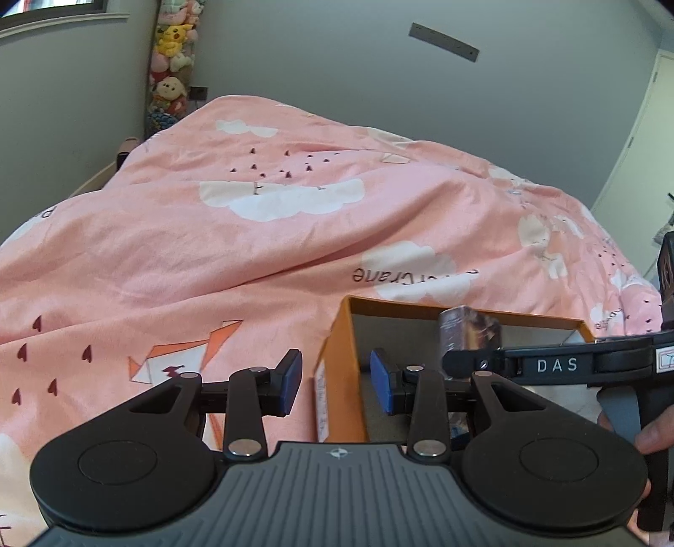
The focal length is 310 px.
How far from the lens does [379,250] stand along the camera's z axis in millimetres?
391

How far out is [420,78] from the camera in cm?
153.1

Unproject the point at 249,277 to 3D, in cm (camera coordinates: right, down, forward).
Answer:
(-9.1, -0.4, 31.2)

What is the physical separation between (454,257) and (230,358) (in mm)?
318

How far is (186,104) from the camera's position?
1523 millimetres

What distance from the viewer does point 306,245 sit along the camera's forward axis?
0.339 meters

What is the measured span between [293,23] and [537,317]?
6.142ft

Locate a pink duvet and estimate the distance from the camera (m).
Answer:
[295,253], 0.334 m

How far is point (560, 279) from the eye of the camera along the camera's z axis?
53.7 cm

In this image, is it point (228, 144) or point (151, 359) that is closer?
point (151, 359)

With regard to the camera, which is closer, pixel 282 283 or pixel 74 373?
pixel 74 373

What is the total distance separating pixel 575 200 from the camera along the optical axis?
1097 mm

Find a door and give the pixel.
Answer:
(649, 126)

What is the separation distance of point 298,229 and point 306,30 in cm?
169.2

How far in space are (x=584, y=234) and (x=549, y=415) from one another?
4.063 feet

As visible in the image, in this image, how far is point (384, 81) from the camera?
1.559 meters

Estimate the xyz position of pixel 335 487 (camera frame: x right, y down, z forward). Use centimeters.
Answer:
(0.0, 3.9, 5.0)

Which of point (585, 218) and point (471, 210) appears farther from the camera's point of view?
point (585, 218)

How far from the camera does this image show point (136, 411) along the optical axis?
70mm
